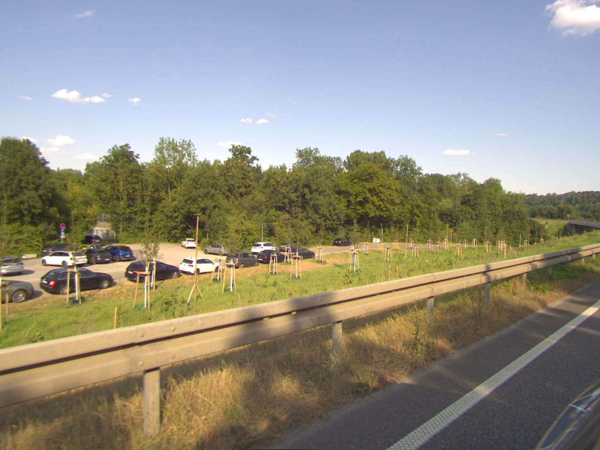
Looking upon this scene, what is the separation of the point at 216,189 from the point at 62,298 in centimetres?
3954

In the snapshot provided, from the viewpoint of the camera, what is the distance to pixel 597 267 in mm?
11475

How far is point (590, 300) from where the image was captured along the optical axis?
7395 millimetres

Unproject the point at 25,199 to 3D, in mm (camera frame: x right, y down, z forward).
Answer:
(-30028, -2696, 39271)

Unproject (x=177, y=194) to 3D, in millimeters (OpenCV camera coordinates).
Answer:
(-19646, -4709, 58751)

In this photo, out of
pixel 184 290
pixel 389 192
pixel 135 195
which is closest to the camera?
pixel 184 290

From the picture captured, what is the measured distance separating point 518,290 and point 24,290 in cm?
2435

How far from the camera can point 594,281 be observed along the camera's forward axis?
9504 mm

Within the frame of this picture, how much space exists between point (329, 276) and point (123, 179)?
42494 millimetres

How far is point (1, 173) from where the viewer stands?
38.7m

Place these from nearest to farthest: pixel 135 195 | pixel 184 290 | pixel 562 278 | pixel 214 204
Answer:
1. pixel 562 278
2. pixel 184 290
3. pixel 214 204
4. pixel 135 195

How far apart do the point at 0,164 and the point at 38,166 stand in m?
4.11

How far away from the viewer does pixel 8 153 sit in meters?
39.8

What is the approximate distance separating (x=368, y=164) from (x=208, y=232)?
39191 mm

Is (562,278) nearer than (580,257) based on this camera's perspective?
Yes

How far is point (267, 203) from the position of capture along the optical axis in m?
65.3

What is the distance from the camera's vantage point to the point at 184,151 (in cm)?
6562

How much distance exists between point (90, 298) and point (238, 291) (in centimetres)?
899

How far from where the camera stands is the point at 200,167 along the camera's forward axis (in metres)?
55.2

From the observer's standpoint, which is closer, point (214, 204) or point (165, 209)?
point (214, 204)

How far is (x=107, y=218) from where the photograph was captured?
5992 cm

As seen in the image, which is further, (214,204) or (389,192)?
(389,192)

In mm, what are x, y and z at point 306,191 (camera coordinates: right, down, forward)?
(1086, -5593, 64044)
